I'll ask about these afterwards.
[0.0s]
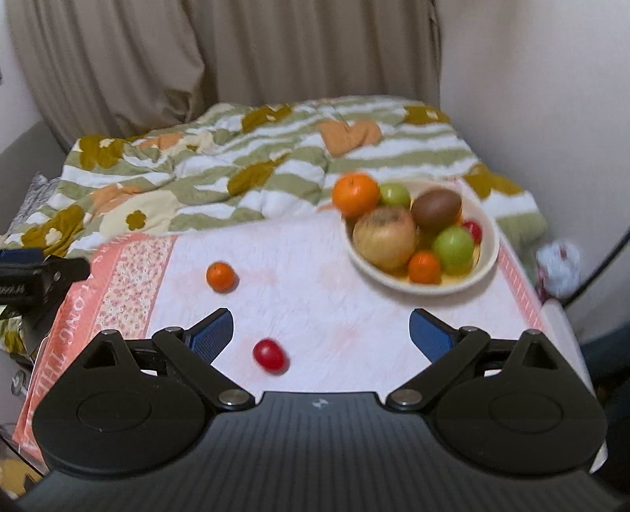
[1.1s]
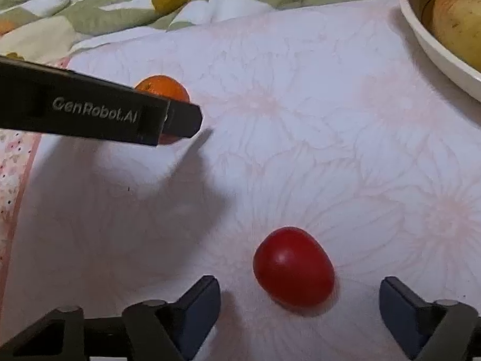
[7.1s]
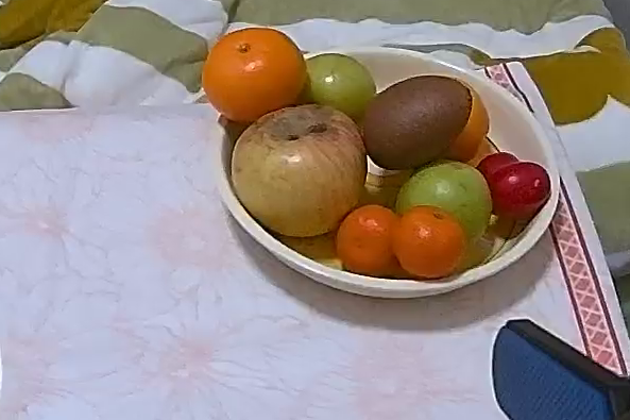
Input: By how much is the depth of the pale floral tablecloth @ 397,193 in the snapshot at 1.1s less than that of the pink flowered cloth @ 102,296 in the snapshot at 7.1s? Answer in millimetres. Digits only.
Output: 223
